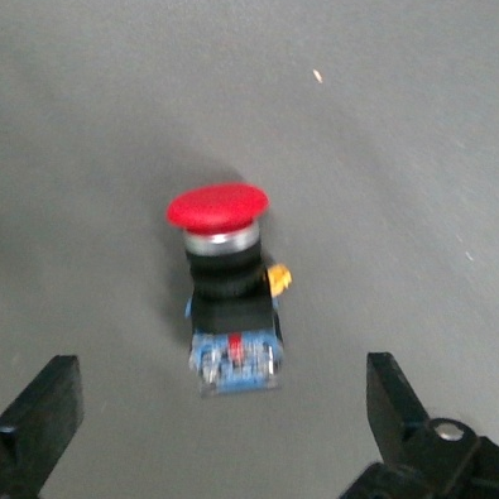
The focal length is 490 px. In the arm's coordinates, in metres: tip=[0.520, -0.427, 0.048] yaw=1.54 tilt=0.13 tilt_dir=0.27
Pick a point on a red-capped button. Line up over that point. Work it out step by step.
Red-capped button: at (226, 286)
Spot straight below the gripper: (227, 346)
Gap right in the picture ≈ 0.001 m
Gap up in the picture ≈ 0.025 m
Picture right, in the arm's axes = (cos(yaw), sin(yaw)) = (cos(1.54), sin(1.54)) = (0.031, 1.000)
Picture up, in the arm's axes = (-sin(yaw), cos(yaw)) = (-1.000, 0.031)
Move = gap right · picture right + gap up · picture up = 0.001 · (0.031, 1.000) + 0.025 · (-1.000, 0.031) = (-0.025, 0.002) m
Goal = tip + move = (0.520, -0.427) + (-0.025, 0.002) = (0.495, -0.425) m
Distance to move = √((-0.025)² + 0.002²) = 0.025 m
Lined up before the move (within 0.02 m)? 0.025 ≥ 0.02, so no
